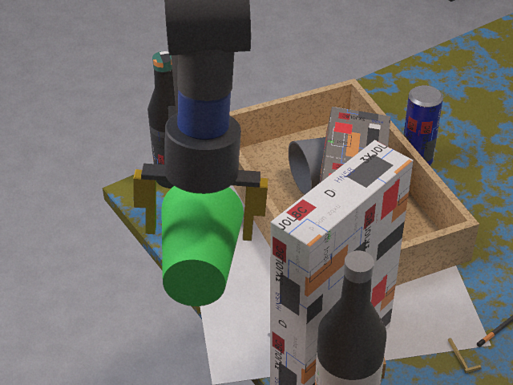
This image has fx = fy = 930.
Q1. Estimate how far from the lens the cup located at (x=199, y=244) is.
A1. approximately 2.9 ft

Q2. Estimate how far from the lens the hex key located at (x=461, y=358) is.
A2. approximately 4.0 ft

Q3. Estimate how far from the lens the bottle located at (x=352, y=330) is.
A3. approximately 3.2 ft

